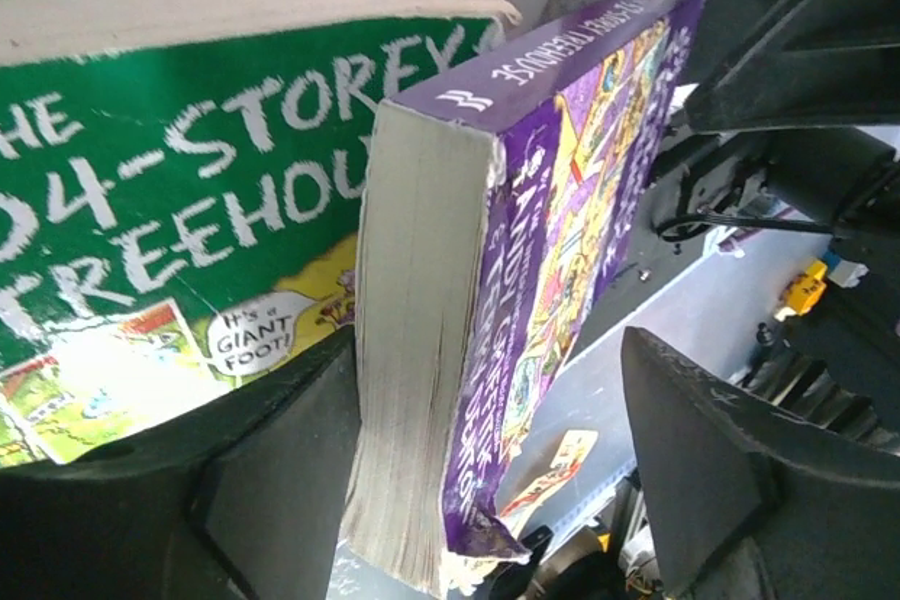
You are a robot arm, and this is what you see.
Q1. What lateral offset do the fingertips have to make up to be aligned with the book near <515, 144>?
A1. right 0.4cm

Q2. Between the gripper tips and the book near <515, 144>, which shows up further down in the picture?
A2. the gripper tips

